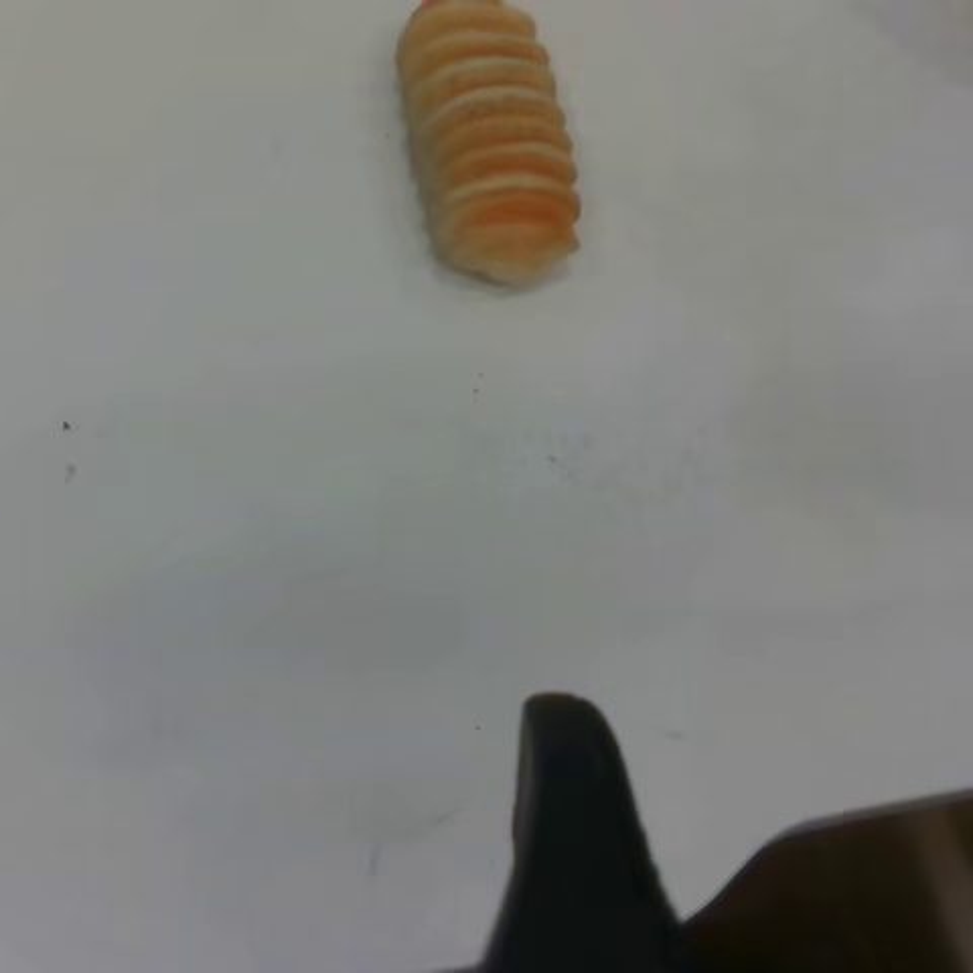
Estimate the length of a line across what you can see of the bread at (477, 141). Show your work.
Real size ≈ 6.3 cm
Opposite edges: (414, 155), (565, 123)
Size in pixels = sqrt((565 - 414)^2 + (155 - 123)^2) = 154 px
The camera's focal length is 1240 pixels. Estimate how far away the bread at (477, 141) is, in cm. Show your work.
Distance = focal length * real size / size in pixels = 1240 * 6.3 / 154 = 50.7 cm
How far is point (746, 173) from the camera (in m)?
0.534
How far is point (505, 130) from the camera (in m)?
0.501
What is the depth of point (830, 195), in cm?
52.7
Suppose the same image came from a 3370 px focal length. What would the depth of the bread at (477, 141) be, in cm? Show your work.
Distance = focal length * real size / size in pixels = 3370 * 6.3 / 154 = 137.9 cm
